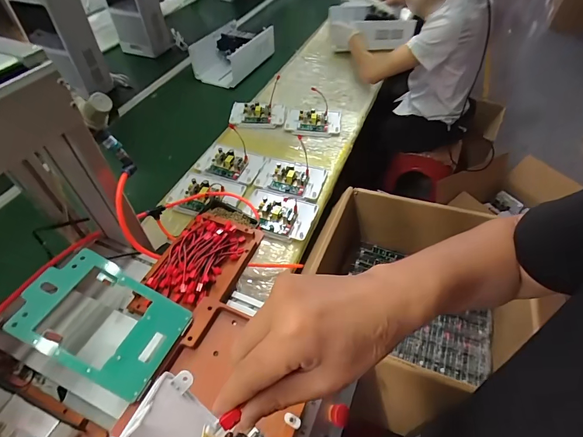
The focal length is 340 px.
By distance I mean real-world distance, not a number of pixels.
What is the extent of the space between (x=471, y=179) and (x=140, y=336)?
4.863 ft

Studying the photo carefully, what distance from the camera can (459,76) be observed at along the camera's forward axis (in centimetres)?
119.6

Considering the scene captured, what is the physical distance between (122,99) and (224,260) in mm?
1171

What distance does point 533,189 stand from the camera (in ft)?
5.29

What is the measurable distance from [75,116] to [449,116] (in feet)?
4.24

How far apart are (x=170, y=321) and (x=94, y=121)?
0.31 m

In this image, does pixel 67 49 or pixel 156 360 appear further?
pixel 67 49

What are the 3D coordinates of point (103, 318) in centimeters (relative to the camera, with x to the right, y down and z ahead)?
(-30.8, 16.4, 55.5)

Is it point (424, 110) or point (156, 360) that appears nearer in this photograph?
point (156, 360)

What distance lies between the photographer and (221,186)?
0.90 metres

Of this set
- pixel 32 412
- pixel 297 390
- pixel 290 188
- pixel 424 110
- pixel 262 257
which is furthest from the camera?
pixel 424 110

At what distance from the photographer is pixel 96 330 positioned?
54.8 centimetres

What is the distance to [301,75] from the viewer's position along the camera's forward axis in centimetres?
138.3

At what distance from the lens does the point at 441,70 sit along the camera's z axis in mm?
1138

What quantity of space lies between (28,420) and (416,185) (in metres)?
1.58

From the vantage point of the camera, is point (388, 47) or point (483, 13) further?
point (388, 47)

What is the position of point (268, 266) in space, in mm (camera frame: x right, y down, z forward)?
(-53, 109, 773)

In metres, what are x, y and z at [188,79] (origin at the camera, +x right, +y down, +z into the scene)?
(-0.431, -0.581, 1.418)

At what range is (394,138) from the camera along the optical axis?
137.8 cm

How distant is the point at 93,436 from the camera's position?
1.464 ft

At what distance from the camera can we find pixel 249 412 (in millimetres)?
219

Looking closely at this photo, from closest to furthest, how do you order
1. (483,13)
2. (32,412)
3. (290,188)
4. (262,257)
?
(32,412), (262,257), (290,188), (483,13)

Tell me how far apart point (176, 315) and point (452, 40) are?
1110mm
